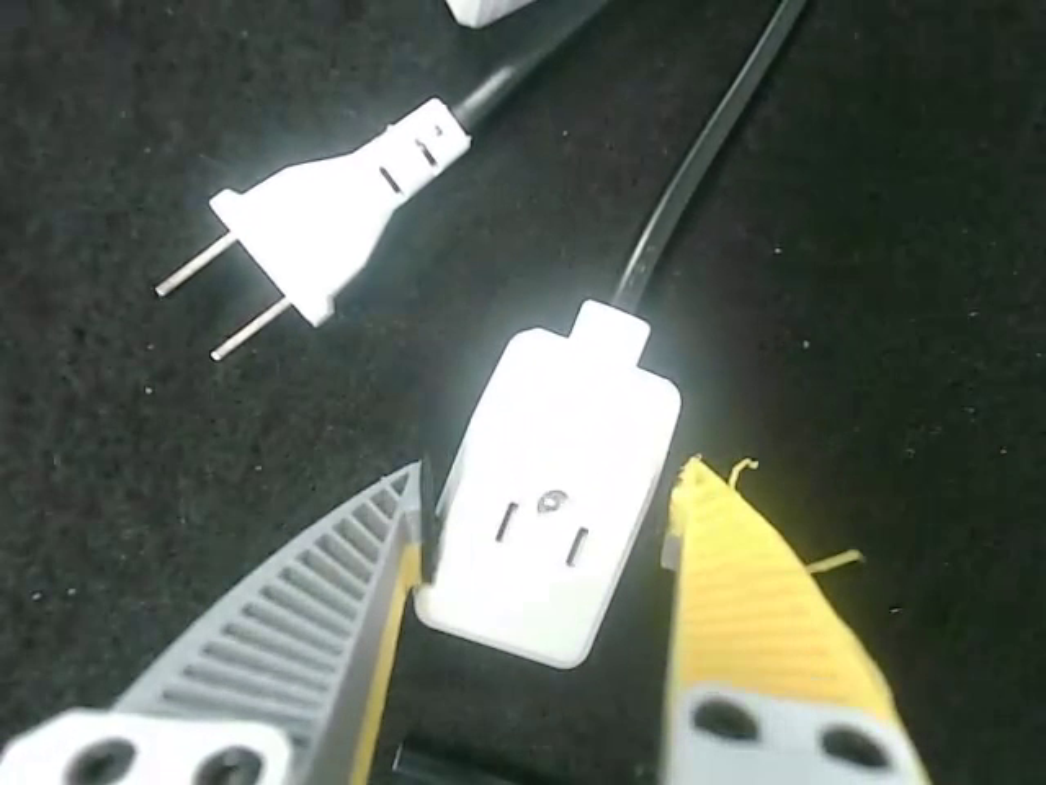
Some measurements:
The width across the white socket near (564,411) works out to 33 mm.
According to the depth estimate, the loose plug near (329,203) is 118 mm from the camera.
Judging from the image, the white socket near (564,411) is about 59 mm long.
